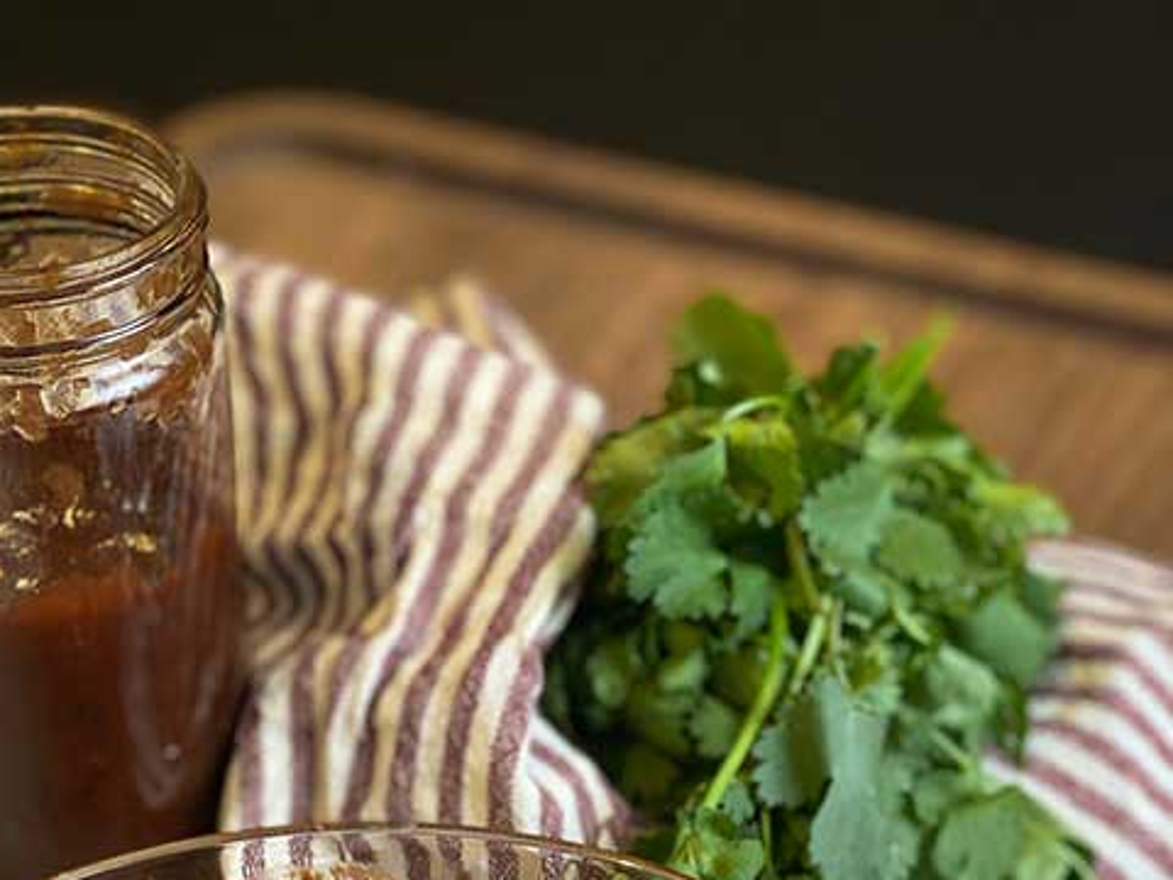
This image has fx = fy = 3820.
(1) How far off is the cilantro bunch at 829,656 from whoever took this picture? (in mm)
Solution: around 750 mm
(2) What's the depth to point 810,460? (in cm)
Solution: around 75.0 cm
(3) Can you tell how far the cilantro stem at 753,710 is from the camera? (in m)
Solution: around 0.742 m
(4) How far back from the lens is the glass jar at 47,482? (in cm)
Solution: around 70.0 cm
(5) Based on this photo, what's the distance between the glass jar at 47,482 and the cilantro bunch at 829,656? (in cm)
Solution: around 15.9 cm
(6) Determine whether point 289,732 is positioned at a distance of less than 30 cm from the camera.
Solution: nope
